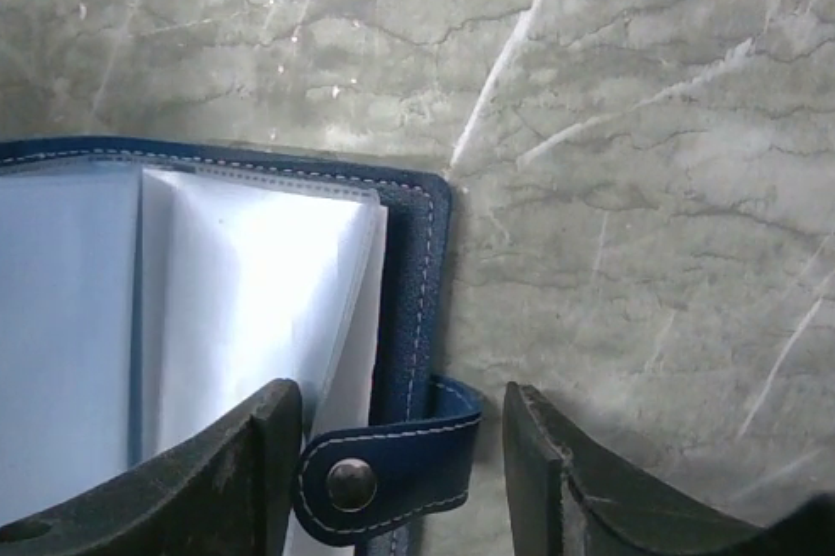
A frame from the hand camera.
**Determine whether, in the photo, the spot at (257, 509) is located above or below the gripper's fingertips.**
Below

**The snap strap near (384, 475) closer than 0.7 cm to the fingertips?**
No

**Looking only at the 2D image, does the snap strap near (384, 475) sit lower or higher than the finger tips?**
Lower

